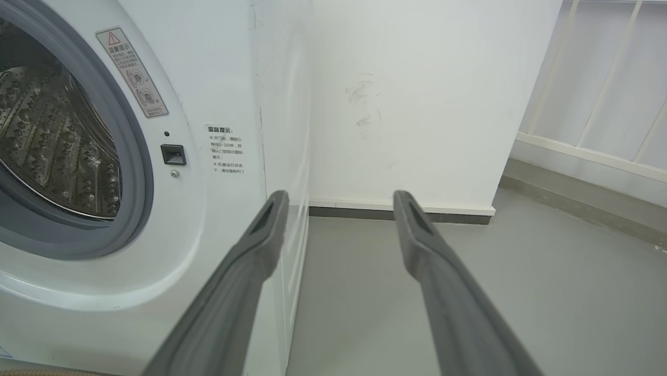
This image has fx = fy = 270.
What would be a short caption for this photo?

Gripper beside an open front-loading washing machine

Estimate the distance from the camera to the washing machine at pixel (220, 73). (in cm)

22.4 centimeters.

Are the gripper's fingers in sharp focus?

No, the gripper's fingers look soft and blurry.

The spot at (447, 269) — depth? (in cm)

7.5 centimeters.

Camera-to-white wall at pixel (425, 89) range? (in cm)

81.2 centimeters.

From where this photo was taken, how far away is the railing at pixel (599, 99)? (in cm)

106.9 centimeters.

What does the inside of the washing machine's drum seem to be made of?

Shiny metal, probably stainless steel

